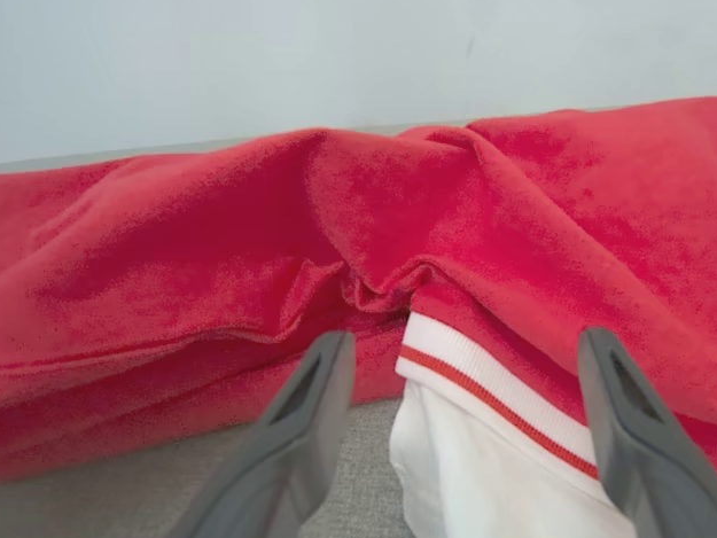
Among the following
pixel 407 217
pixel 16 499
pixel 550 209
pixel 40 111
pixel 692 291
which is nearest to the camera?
pixel 692 291

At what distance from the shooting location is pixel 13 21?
2.270 feet

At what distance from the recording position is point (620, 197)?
0.164 metres

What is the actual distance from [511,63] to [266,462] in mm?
527

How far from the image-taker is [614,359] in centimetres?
9.3

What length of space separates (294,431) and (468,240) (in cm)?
10.4

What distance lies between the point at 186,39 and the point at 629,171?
567mm

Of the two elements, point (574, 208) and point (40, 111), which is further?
point (40, 111)

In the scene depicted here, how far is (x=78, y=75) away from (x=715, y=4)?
2.118ft

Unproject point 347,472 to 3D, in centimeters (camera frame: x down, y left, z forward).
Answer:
(6.3, 0.4, 17.6)

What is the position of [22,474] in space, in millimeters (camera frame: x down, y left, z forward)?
(72, 115, 215)

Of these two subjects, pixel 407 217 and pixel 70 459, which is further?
pixel 70 459

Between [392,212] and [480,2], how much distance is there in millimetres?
416

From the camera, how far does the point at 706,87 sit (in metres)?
0.480

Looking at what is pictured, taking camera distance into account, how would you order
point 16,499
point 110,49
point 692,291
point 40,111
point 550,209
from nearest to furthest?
point 692,291 < point 550,209 < point 16,499 < point 110,49 < point 40,111

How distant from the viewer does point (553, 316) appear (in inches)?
5.88

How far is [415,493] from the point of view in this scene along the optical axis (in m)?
0.149

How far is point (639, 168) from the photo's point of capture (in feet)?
0.543

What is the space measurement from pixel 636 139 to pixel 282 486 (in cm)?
15.4

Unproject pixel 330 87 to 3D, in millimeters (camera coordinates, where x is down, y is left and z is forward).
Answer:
(-182, 24, 612)

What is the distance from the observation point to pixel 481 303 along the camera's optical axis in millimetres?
162

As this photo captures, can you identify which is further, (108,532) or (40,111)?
(40,111)

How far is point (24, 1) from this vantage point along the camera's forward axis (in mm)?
675
